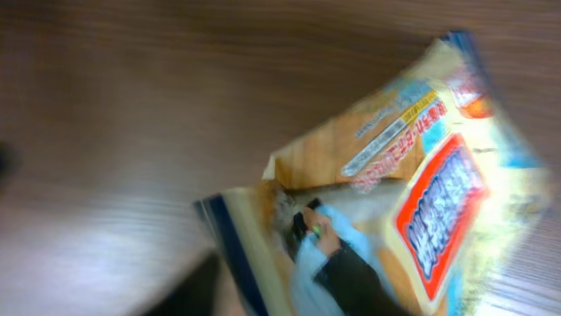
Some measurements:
When the spot at (146, 14) and the spot at (122, 295) are compared by camera distance, the farther is the spot at (122, 295).
distance from the spot at (489, 300) to the spot at (100, 105) is roughly 0.376m
Comparing the spot at (489, 300) and the spot at (100, 105), the more distant object is the spot at (100, 105).
The spot at (122, 295) and the spot at (105, 138) are 0.166m apart.
Measured from the camera, the spot at (105, 138) is 0.274m away.
